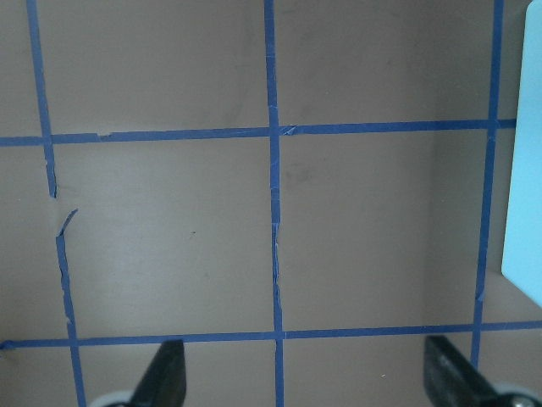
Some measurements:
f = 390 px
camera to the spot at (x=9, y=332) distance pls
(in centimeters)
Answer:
47.0 centimeters
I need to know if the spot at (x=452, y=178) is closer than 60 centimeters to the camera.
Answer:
Yep
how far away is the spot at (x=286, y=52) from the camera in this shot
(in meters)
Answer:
0.412 meters
